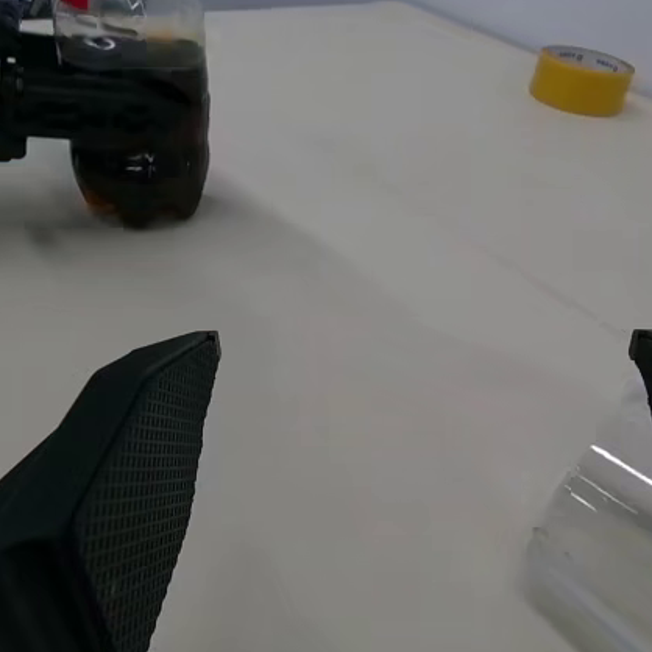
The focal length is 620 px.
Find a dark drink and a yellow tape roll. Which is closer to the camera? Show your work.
Dark drink: pixel (169, 180), depth ≈ 29.6 cm
Yellow tape roll: pixel (582, 78), depth ≈ 53.1 cm
Depths: 29.6 < 53.1
Answer: dark drink
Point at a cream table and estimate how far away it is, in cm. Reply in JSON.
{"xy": [387, 230], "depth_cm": 34.3}
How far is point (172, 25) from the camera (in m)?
0.268
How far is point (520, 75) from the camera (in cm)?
61.8
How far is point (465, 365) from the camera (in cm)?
26.2
